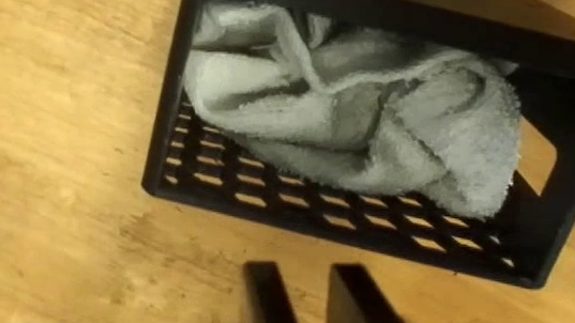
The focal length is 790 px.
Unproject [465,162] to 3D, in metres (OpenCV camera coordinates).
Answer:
(0.056, 0.001, 0.263)

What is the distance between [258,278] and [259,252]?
25.0cm

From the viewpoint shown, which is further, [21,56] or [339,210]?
[21,56]

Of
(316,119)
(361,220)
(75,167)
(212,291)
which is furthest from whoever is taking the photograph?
(212,291)

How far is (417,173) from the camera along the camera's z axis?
10.57 inches

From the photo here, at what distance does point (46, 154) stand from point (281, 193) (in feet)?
0.58

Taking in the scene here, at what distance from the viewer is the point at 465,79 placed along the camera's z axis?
0.861 ft

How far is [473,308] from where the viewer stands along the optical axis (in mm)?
422

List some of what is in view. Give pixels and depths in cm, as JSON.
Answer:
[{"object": "crumpled grey-white cloth", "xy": [363, 104], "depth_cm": 27.4}]

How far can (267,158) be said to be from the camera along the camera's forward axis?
0.28 meters

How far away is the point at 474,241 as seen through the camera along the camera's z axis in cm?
25.6

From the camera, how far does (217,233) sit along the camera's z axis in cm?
40.2

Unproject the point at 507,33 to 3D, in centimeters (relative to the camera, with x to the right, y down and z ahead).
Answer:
(5.7, -3.4, 22.2)

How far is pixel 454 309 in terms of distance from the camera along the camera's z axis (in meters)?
0.42

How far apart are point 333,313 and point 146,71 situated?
226 mm

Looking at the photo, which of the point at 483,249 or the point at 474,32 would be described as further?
the point at 483,249

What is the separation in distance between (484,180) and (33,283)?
0.25 metres

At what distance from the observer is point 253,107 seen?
272 millimetres
